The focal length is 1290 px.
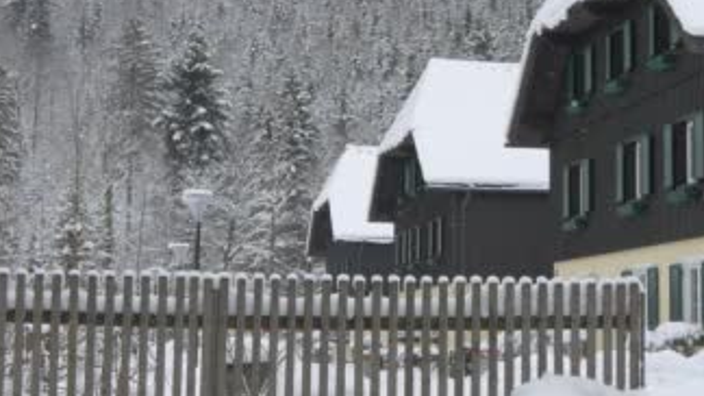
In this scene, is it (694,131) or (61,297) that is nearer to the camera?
(61,297)

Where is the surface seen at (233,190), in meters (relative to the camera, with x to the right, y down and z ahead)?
(-6.48, -0.42, 70.24)

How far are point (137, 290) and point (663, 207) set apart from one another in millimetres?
16207

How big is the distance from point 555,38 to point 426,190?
10.5 m

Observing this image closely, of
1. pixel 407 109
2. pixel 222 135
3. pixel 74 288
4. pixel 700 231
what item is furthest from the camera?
pixel 222 135

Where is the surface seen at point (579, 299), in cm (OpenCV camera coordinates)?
(181, 80, 1033)

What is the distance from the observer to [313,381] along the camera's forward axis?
10712 mm

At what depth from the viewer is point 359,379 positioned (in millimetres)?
9735

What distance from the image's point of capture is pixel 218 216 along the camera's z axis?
2784 inches

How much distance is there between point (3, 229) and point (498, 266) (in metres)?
24.3

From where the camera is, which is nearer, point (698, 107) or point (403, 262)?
point (698, 107)

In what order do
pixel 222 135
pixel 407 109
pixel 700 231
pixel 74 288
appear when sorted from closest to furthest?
pixel 74 288 < pixel 700 231 < pixel 407 109 < pixel 222 135

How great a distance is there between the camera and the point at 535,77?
30.7m

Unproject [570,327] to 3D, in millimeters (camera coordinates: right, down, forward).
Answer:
(1737, 1027, 10316)

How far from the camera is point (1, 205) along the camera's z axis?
54.4 m

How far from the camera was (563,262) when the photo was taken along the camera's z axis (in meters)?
30.4

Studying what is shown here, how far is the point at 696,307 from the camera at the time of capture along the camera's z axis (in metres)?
22.4

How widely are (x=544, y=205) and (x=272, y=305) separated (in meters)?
28.2

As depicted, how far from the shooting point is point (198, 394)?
956 cm

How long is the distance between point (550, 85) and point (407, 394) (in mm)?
22064

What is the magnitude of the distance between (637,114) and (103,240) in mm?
44014

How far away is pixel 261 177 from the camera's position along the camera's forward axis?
226ft

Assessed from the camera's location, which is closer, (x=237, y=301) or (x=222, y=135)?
(x=237, y=301)
